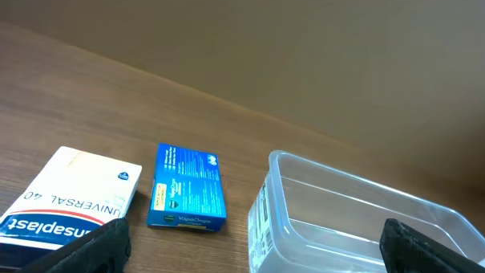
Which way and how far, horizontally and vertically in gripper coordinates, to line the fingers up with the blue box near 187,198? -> left by 7.6 centimetres and down by 11.1 centimetres
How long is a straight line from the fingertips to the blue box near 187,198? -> ~20.5 centimetres
